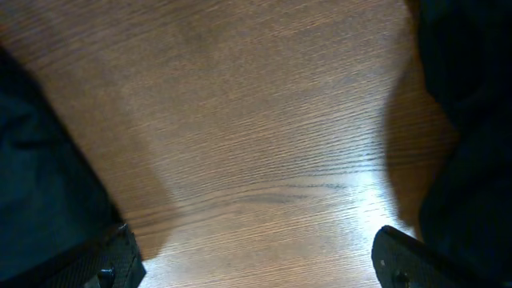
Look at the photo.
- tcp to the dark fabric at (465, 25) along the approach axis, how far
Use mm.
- 108 millimeters
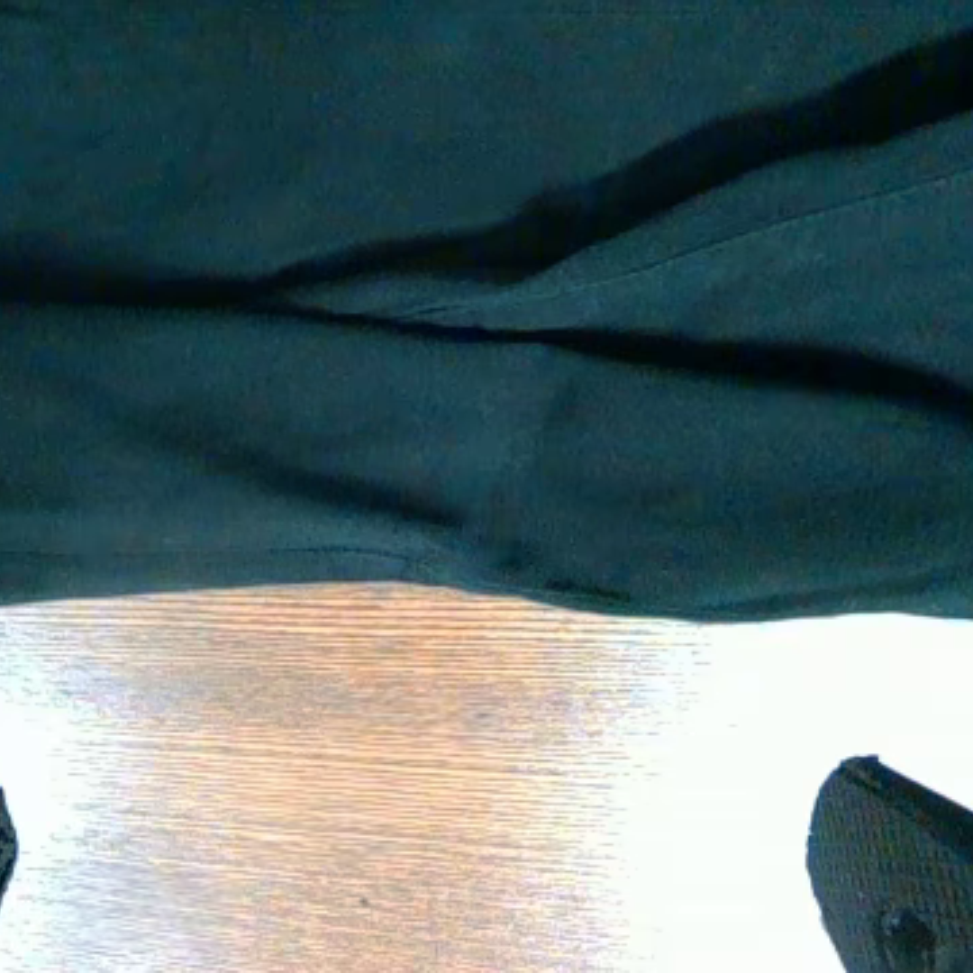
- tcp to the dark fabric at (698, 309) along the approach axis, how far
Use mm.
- 146 millimeters
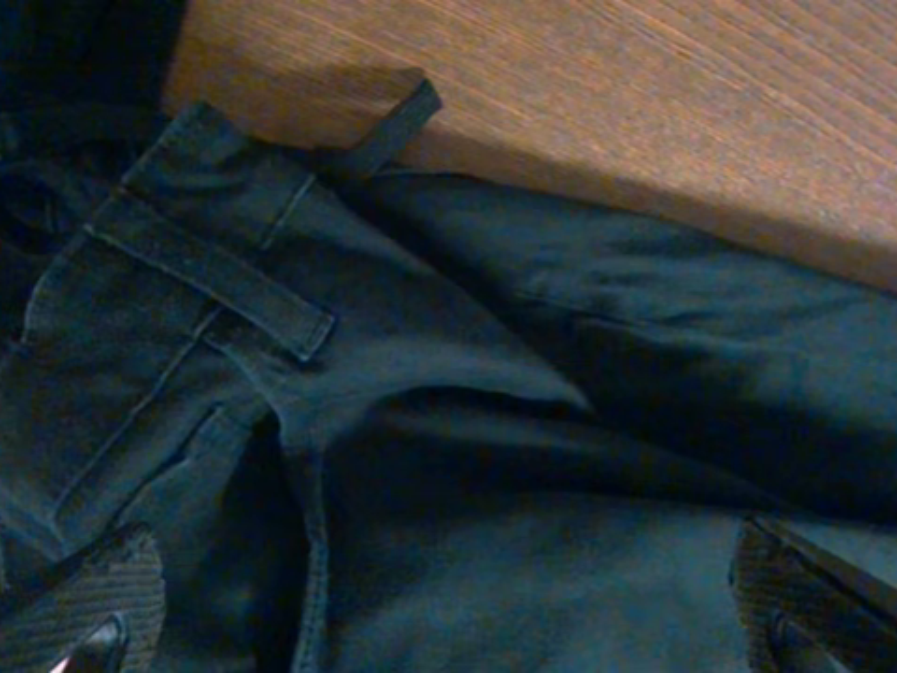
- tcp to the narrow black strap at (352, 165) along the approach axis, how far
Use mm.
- 162 millimeters
